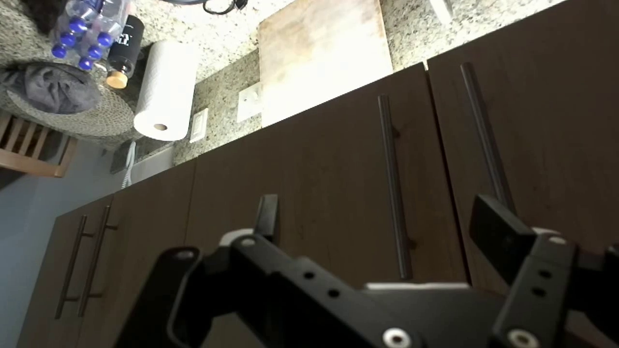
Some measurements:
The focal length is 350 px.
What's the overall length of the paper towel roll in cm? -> 32.6 cm
